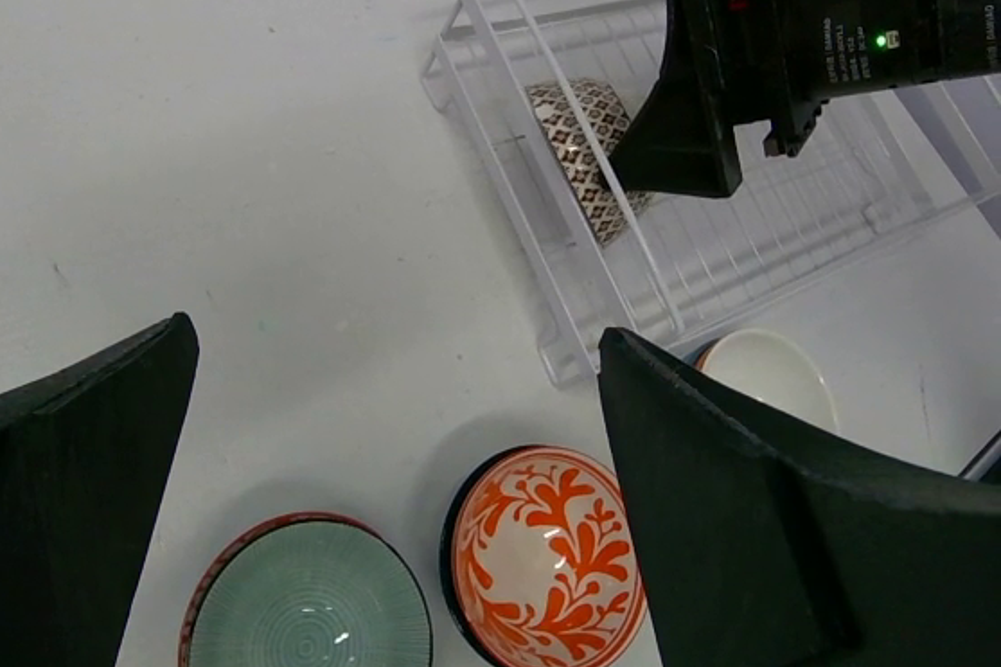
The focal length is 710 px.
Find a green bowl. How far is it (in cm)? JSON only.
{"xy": [310, 615], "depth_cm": 34.5}
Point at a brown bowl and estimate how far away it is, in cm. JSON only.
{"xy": [584, 153], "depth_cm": 40.0}
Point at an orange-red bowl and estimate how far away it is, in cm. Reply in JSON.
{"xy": [549, 558], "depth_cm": 41.1}
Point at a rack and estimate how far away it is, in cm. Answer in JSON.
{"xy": [786, 238], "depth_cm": 60.9}
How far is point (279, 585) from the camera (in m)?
0.34
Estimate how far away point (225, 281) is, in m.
0.43
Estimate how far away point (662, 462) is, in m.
0.11
